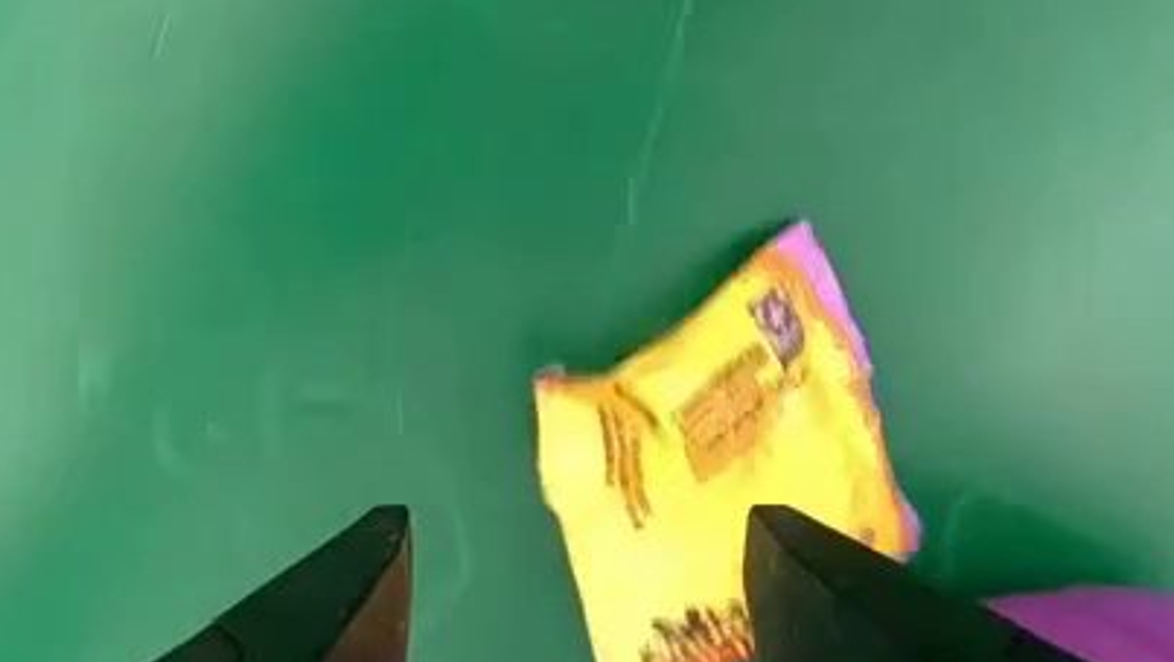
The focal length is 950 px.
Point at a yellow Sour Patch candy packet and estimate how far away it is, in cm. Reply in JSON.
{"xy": [726, 424], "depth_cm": 16.1}
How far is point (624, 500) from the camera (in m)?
0.16
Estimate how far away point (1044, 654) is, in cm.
6.6
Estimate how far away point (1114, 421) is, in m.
0.19
